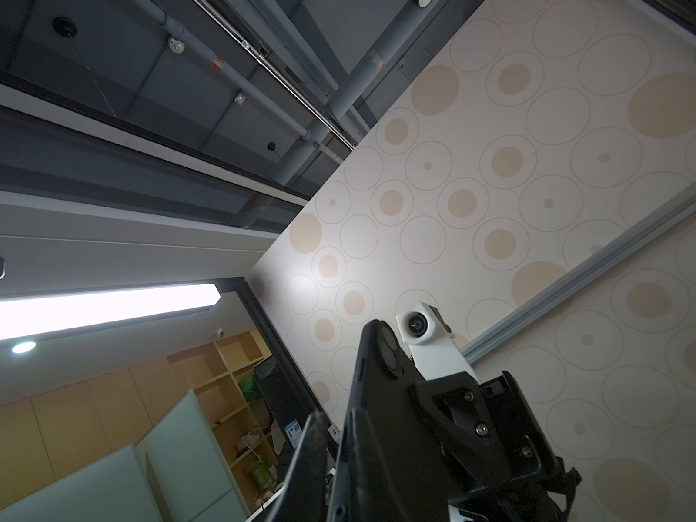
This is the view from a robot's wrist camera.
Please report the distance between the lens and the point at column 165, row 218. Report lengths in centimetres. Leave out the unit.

202.9

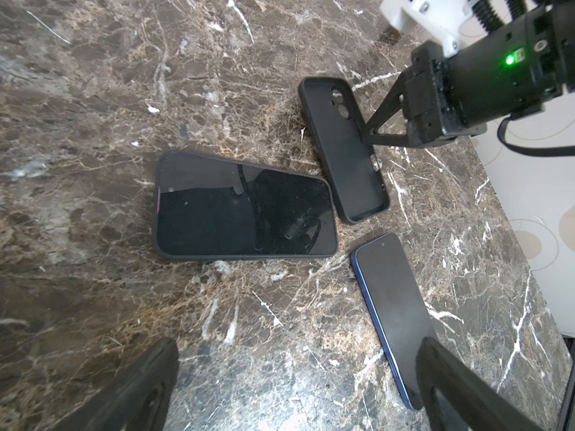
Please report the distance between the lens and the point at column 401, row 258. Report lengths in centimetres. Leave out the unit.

25.4

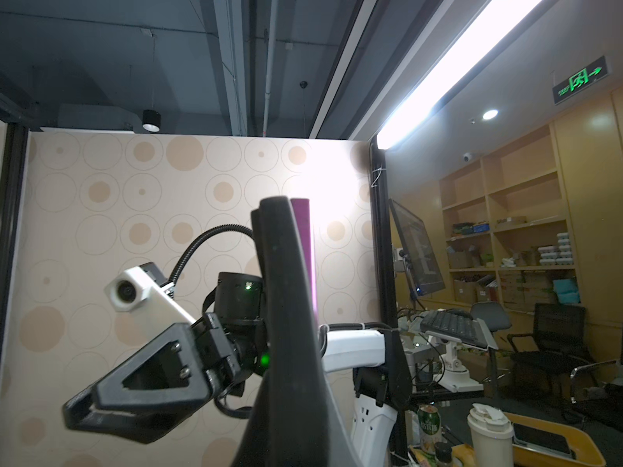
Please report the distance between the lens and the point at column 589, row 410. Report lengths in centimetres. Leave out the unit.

193.1

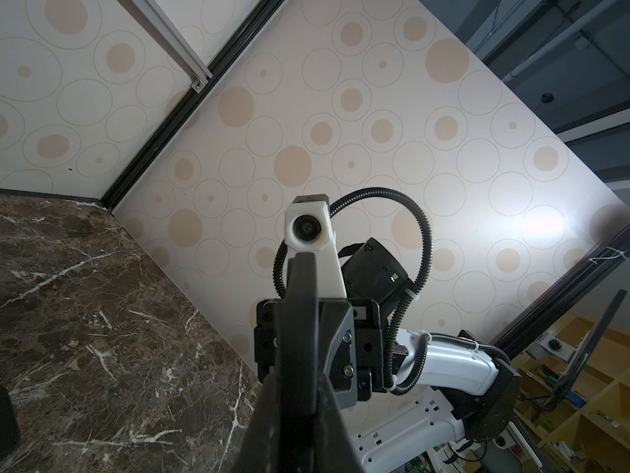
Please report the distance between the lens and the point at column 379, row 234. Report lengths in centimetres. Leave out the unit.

73.1

